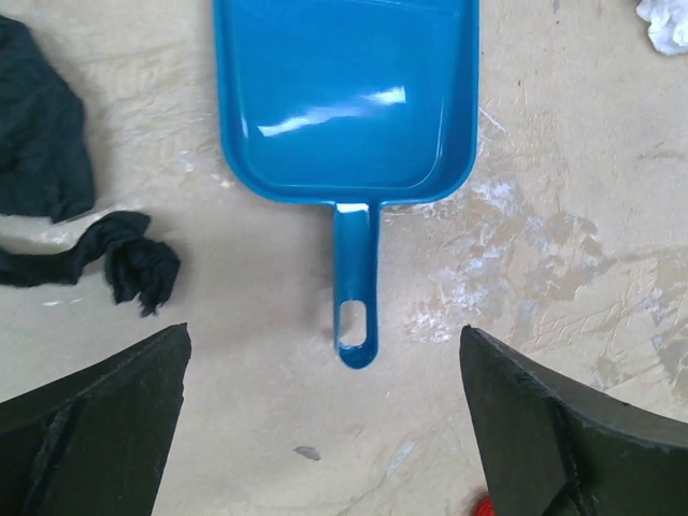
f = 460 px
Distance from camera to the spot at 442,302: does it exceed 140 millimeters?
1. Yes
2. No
1
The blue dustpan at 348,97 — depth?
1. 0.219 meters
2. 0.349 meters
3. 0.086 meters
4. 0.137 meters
1
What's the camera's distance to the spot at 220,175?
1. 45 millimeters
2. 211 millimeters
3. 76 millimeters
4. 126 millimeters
2
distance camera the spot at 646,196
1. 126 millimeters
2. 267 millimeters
2
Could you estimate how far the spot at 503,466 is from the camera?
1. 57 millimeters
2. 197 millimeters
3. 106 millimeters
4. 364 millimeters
3
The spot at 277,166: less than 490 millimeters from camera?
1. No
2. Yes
2
